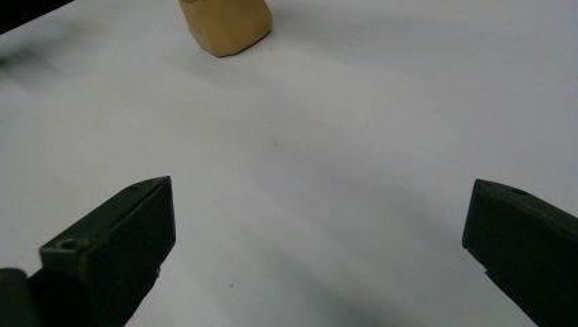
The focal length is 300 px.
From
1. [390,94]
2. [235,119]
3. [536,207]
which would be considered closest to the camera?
[536,207]

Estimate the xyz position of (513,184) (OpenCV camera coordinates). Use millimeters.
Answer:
(118, 11, 155)

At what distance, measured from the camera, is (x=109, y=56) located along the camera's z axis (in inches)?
13.94

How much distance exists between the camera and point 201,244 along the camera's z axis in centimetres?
17.3

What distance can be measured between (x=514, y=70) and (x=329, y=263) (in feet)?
0.612

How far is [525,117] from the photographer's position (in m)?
0.178

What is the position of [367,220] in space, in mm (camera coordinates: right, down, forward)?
(43, 31, 160)

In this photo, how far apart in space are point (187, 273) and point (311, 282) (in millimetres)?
70

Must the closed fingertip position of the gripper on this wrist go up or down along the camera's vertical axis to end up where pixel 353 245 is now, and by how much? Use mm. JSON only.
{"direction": "down", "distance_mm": 36}

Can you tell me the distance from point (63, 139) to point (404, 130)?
291mm

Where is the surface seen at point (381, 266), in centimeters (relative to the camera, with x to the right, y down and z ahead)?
(4.5, 5.0, 14.4)

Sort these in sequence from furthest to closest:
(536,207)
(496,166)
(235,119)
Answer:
(235,119)
(496,166)
(536,207)

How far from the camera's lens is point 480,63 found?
0.707 ft

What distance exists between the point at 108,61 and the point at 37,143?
4.95 inches

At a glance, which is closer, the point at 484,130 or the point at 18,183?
the point at 484,130

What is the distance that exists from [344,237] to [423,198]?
0.159ft

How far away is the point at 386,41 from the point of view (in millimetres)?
257

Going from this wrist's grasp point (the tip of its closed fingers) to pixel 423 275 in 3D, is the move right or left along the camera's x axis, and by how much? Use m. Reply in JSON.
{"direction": "right", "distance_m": 0.054}

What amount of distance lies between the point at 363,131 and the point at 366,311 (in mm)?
111

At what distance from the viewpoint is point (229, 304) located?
0.149m

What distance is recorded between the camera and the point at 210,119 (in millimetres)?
242

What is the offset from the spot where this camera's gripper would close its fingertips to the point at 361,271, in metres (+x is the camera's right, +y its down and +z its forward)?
(0.027, 0.047, 0.032)

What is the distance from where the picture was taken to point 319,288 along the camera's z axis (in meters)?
0.144

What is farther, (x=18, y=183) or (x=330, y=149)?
(x=18, y=183)

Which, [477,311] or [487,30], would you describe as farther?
[487,30]

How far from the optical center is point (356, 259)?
5.85 inches

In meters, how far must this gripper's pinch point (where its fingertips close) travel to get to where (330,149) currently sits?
0.087
